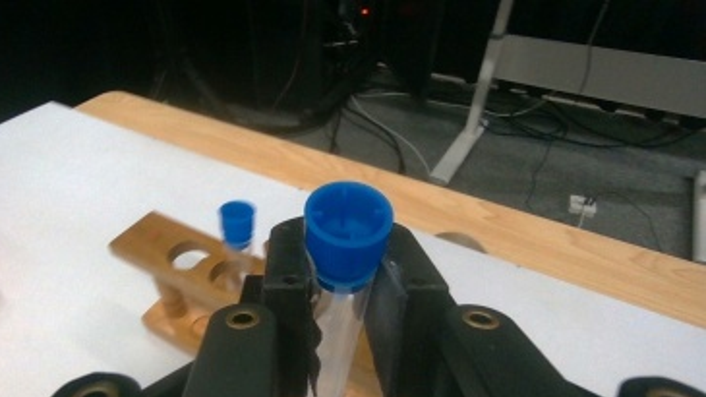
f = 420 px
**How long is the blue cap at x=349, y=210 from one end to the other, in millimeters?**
18

